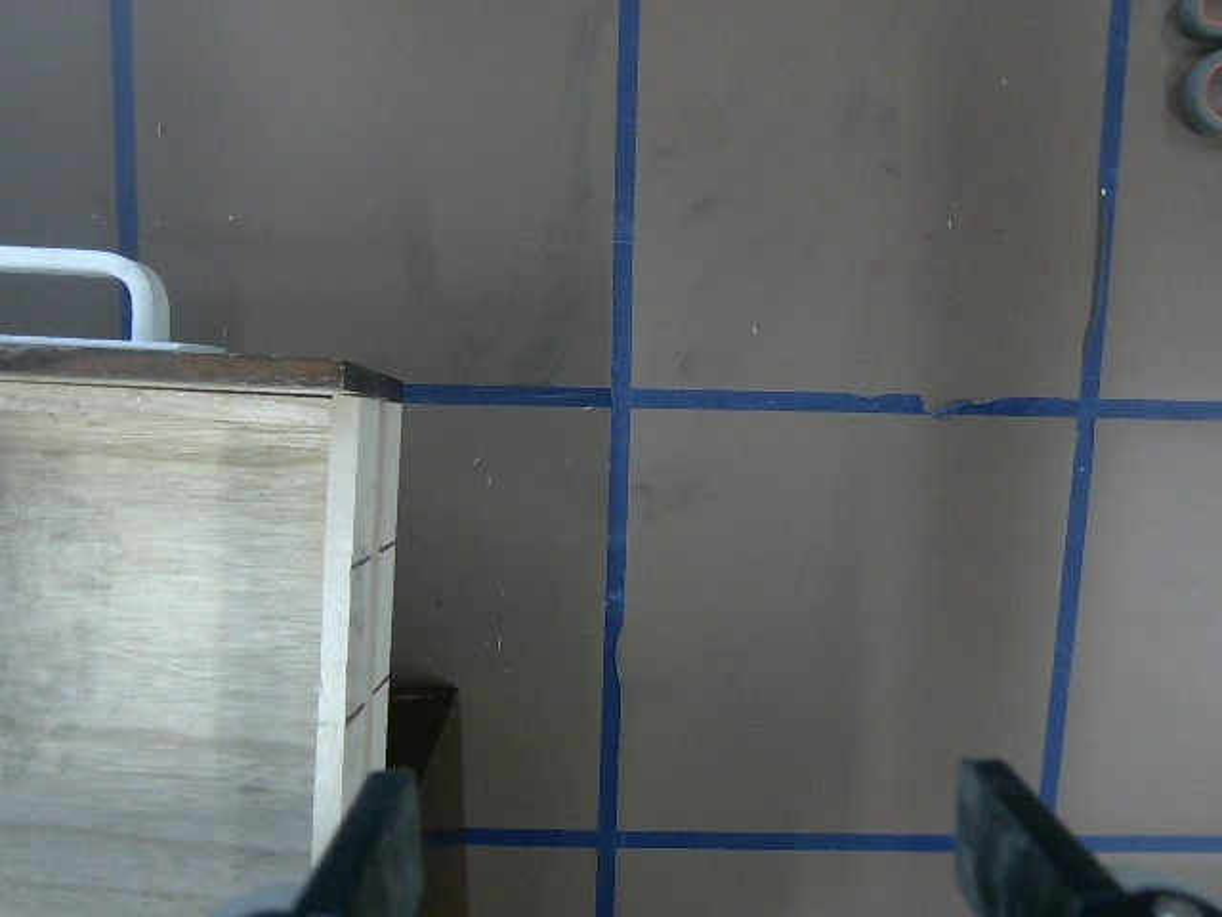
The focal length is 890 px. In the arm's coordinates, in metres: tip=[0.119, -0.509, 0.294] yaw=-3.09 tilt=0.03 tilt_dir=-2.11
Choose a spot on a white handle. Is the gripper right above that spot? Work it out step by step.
White handle: at (20, 258)
Spot straight below the gripper: (633, 530)
Gap right in the image: about -0.207 m
Gap up in the image: about 0.121 m
Image right, in the arm's axes = (cos(yaw), sin(yaw)) = (cos(-3.09), sin(-3.09)) = (-0.999, -0.052)
Image up, in the arm's axes = (-sin(yaw), cos(yaw)) = (0.052, -0.999)
Move = gap right * image right + gap up * image up = -0.207 * (-0.999, -0.052) + 0.121 * (0.052, -0.999) = (0.213, -0.110) m
Target = tip + move = (0.119, -0.509) + (0.213, -0.110) = (0.332, -0.619) m
Length of the move = sqrt(0.213^2 + (-0.110)^2) = 0.240 m
Lined up (within 0.02 m)? 0.240 >= 0.02, so no
